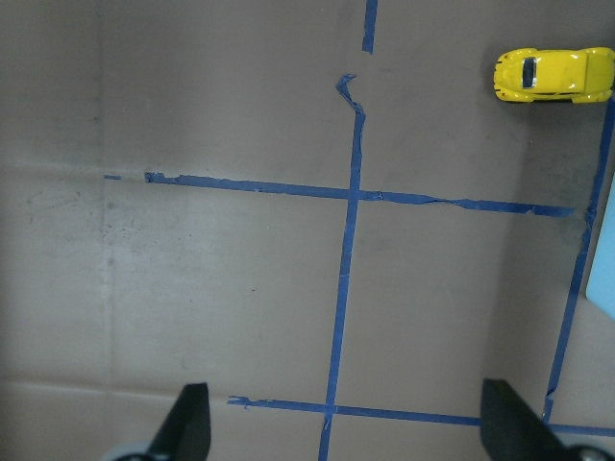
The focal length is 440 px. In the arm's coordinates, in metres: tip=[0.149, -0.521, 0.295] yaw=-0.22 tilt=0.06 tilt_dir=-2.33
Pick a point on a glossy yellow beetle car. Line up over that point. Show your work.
Glossy yellow beetle car: pixel (530, 74)
Where the gripper would land: (330, 245)
Offset right in the picture ~ 0.178 m
Offset up in the picture ~ 0.160 m
Picture right, in the arm's axes = (cos(yaw), sin(yaw)) = (cos(-0.22), sin(-0.22)) = (0.976, -0.218)
Picture up, in the arm's axes = (-sin(yaw), cos(yaw)) = (0.218, 0.976)
Move = offset right * picture right + offset up * picture up = 0.178 * (0.976, -0.218) + 0.160 * (0.218, 0.976) = (0.209, 0.117) m
Goal = tip + move = (0.149, -0.521) + (0.209, 0.117) = (0.358, -0.404) m
Length of the move = sqrt(0.209**2 + 0.117**2) = 0.240 m
Already lined up (within 0.02 m)? 0.240 >= 0.02, so no
